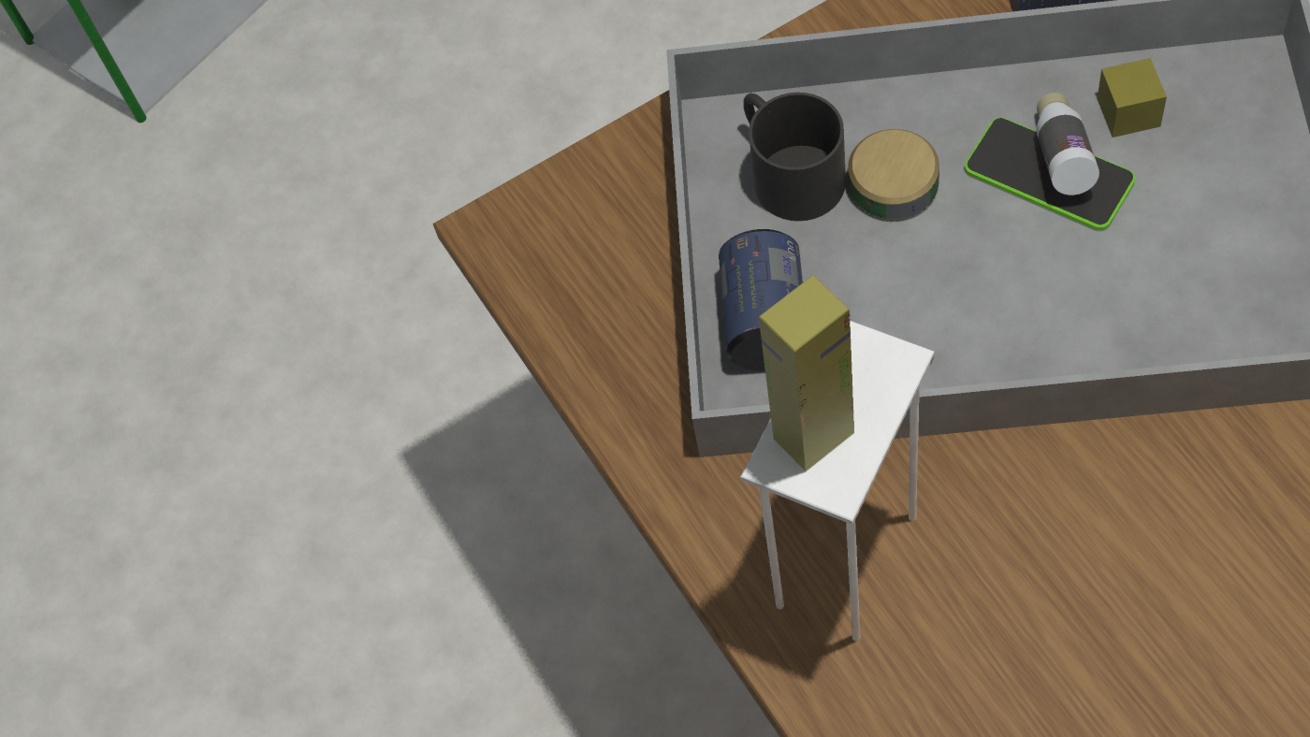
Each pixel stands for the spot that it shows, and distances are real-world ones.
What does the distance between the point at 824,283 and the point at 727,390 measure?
0.463ft

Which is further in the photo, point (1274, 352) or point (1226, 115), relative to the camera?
point (1226, 115)

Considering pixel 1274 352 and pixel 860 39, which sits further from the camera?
pixel 860 39

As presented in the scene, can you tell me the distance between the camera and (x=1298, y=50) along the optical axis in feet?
5.971

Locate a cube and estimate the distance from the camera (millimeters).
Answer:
(1131, 97), 1794 millimeters

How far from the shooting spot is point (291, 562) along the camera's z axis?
95.67 inches

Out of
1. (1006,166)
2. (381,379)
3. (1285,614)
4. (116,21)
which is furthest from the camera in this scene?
(116,21)

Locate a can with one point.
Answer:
(894, 174)

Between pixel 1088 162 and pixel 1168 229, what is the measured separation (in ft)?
0.344

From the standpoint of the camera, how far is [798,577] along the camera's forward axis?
165.4 centimetres

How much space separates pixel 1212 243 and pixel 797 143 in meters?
0.397

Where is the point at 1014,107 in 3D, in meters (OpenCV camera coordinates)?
(0.347, -0.252, 1.860)

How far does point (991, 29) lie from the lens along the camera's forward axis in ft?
6.024

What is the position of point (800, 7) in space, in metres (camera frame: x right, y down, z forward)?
(0.209, -0.517, 2.767)

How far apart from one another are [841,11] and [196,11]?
1291 mm

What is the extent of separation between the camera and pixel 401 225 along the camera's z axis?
8.726 feet

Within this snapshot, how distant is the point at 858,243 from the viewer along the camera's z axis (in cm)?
180.5

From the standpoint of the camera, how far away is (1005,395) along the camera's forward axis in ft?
5.398

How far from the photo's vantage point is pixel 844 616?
5.354 ft
